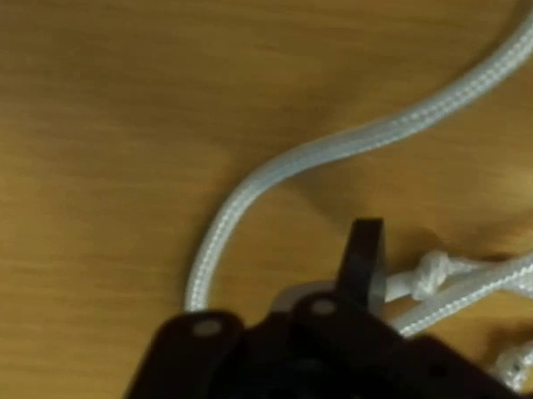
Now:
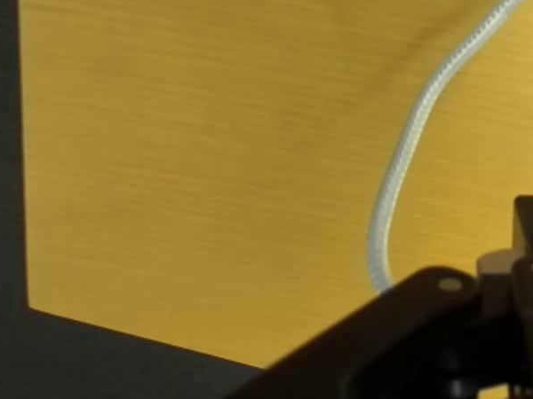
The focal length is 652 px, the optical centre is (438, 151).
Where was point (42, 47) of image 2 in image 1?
out of view
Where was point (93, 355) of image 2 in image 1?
out of view
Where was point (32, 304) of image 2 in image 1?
out of view
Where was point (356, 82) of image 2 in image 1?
out of view
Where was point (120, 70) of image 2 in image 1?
out of view
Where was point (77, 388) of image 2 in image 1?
out of view
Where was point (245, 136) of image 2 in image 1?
out of view
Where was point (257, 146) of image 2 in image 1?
out of view
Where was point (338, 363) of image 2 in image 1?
on the gripper
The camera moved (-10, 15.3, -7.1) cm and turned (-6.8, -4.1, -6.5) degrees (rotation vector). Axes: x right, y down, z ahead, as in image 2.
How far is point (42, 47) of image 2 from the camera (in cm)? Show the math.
In image 1: out of view, so can't triangulate
Estimated depth ≈ 33.1 cm
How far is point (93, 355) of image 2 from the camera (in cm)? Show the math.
In image 1: out of view, so can't triangulate
Estimated depth ≈ 146.9 cm
